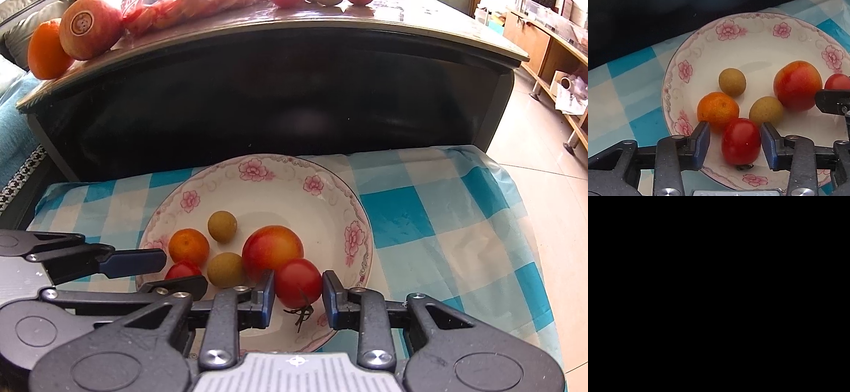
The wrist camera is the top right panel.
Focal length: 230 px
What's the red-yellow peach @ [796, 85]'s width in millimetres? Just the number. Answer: 41
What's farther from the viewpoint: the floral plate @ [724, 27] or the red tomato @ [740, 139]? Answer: floral plate
